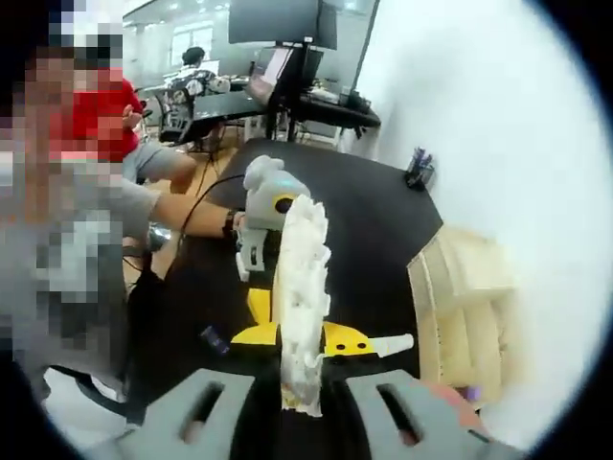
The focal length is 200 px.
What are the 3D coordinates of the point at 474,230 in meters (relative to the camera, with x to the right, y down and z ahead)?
(0.463, 0.004, 0.408)

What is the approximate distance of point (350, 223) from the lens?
463 millimetres

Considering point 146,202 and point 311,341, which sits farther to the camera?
point 146,202

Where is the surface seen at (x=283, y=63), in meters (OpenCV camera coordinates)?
(-0.064, -0.514, 0.473)

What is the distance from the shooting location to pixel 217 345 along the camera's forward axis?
0.229 m

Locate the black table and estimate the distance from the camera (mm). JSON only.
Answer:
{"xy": [383, 230], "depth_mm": 470}

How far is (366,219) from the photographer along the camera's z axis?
48.3 cm

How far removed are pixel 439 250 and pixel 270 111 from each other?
2.150 feet

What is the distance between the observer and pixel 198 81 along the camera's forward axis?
3.886 ft

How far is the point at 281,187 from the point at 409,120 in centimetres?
95.8

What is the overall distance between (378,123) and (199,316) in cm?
143.8

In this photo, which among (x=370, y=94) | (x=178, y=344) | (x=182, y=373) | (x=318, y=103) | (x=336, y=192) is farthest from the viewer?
(x=370, y=94)

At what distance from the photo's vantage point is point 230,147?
1982 mm

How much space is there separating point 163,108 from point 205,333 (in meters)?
2.029

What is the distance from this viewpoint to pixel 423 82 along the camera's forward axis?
2.111 ft

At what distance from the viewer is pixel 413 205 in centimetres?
57.0

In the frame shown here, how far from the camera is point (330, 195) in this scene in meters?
0.517

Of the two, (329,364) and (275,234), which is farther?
(275,234)
